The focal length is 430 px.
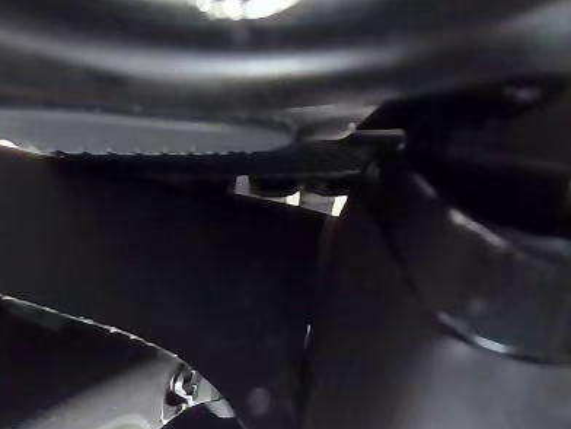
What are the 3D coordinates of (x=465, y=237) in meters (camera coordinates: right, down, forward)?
(0.020, 0.003, 0.051)

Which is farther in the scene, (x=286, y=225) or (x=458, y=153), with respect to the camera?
(x=286, y=225)

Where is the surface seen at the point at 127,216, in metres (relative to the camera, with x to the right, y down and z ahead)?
(-0.041, 0.001, 0.111)

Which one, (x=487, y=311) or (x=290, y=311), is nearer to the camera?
(x=487, y=311)

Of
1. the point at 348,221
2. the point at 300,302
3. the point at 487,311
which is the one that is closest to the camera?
the point at 487,311

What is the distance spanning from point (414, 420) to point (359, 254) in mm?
23

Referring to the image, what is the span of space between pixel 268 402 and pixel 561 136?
65mm

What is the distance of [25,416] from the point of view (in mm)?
102

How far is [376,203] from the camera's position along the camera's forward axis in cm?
6.3

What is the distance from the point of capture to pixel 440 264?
53mm

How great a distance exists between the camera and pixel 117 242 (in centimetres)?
10.6

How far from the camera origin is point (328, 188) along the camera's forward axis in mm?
93

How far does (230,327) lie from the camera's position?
9.4cm

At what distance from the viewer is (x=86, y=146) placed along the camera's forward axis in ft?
0.217

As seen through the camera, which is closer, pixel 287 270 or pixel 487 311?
pixel 487 311

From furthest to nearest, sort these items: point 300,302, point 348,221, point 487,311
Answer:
1. point 300,302
2. point 348,221
3. point 487,311

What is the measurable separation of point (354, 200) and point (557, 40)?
3.0 centimetres

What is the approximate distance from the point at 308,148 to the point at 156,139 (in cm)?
2.4

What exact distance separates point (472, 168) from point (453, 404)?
0.028 m

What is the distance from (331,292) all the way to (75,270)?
0.065m

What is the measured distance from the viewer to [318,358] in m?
0.077

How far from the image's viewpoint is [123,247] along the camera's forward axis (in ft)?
0.347

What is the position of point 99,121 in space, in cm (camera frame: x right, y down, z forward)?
(-2.4, -1.2, 5.6)
